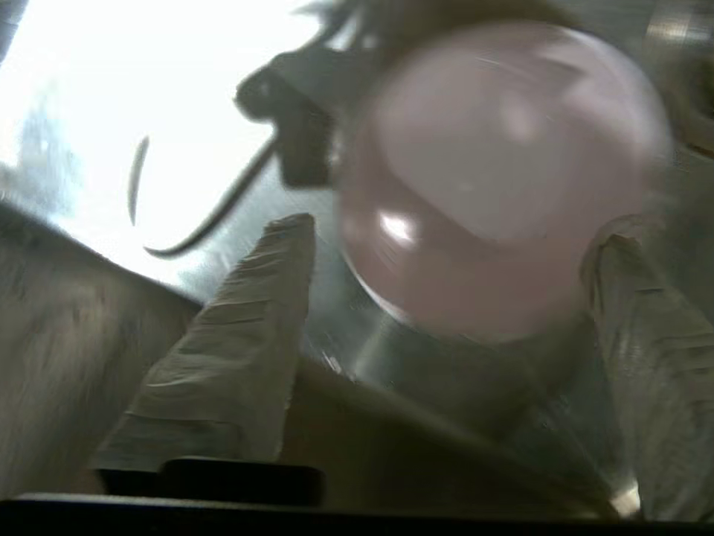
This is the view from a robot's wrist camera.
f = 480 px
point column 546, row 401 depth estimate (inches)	12
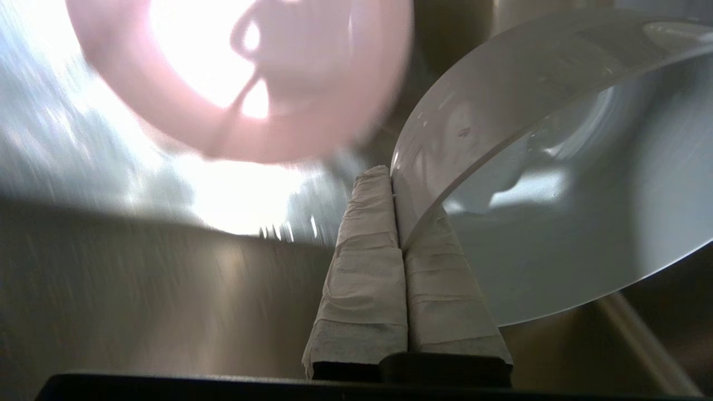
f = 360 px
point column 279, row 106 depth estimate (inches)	7
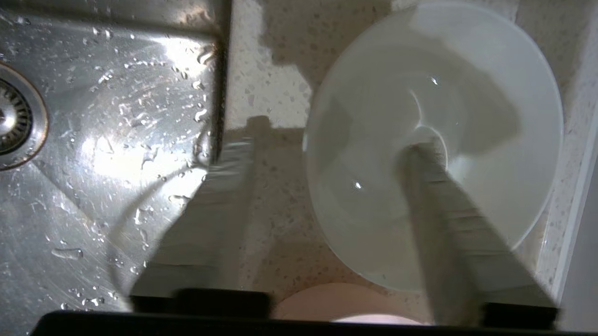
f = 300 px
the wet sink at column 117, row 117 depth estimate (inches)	13
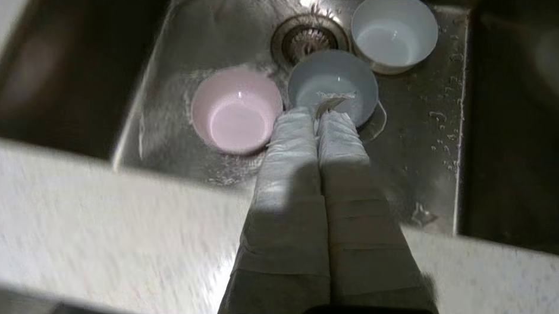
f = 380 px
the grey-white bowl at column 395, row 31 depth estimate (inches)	22
